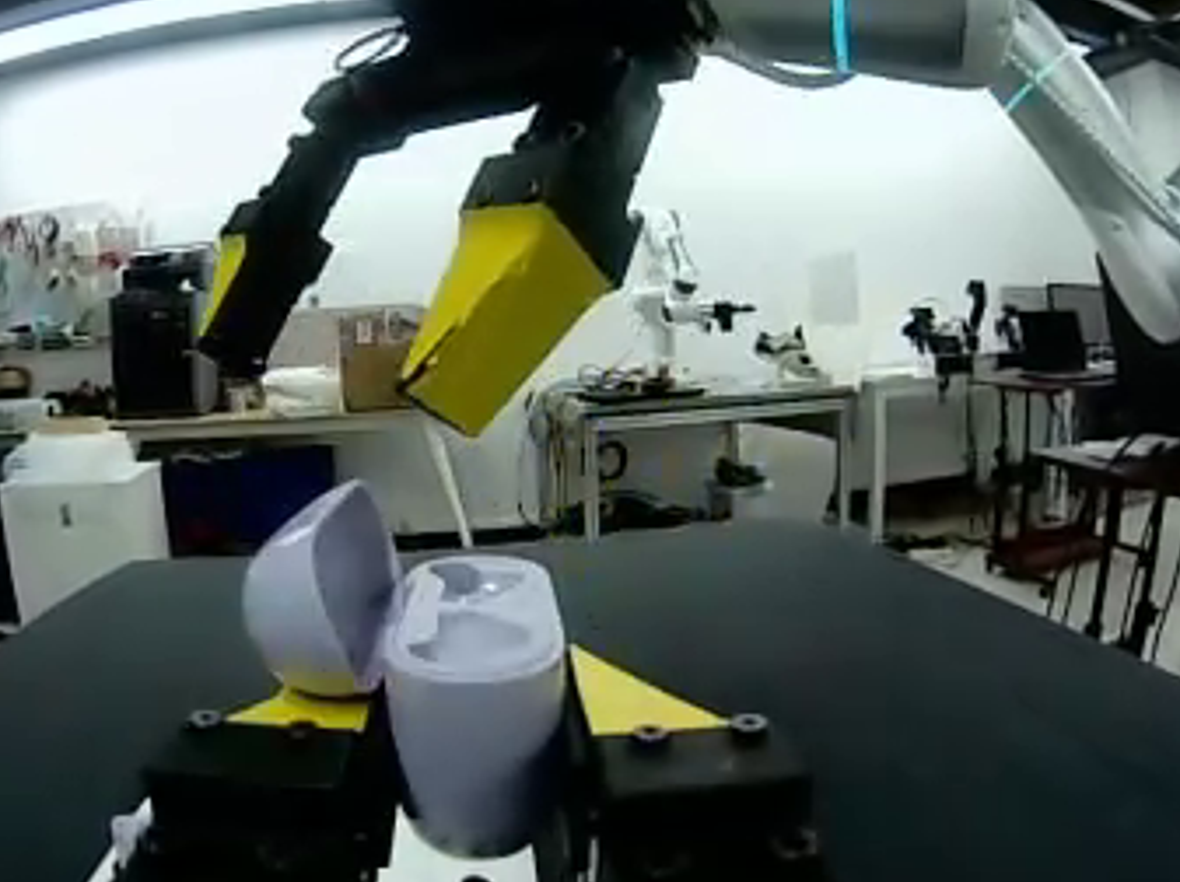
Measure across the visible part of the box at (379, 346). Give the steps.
Actual size ≈ 32.8 cm
Edge pixels: (379, 309), (379, 407)
Apparent size = 407 - 309 = 98 px
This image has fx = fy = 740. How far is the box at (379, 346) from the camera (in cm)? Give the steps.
Depth = focal length * actual size / apparent size = 740 * 32.8 / 98 = 247.7 cm
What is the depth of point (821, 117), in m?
3.191
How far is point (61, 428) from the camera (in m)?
2.183
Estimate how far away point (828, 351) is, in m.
2.534
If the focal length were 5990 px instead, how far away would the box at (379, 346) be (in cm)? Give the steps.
Depth = focal length * actual size / apparent size = 5990 * 32.8 / 98 = 2004.8 cm
